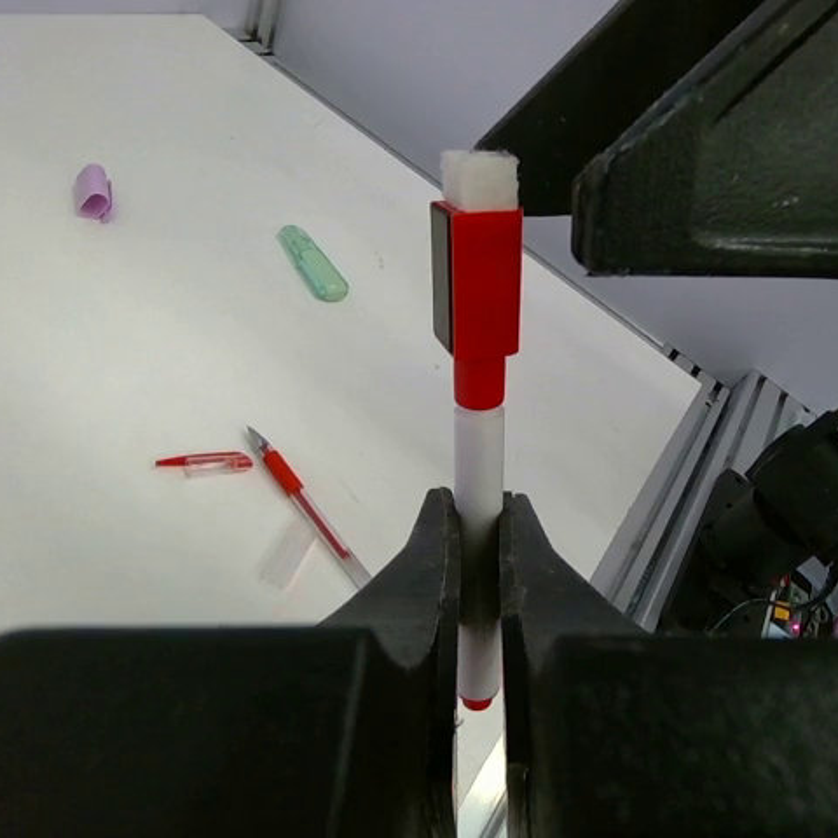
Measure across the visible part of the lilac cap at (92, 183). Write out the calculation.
Actual span: about 3.8 cm
Endpoints: (92, 164), (92, 217)
Span in the image = 217 - 164 = 53 px
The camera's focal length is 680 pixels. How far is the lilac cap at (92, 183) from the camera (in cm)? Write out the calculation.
Depth = focal length * actual span / span in the image = 680 * 3.8 / 53 = 48.8 cm
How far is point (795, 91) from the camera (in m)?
0.076
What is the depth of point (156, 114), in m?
0.601
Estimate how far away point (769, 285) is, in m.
0.718
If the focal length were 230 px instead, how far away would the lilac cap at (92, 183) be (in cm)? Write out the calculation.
Depth = focal length * actual span / span in the image = 230 * 3.8 / 53 = 16.5 cm
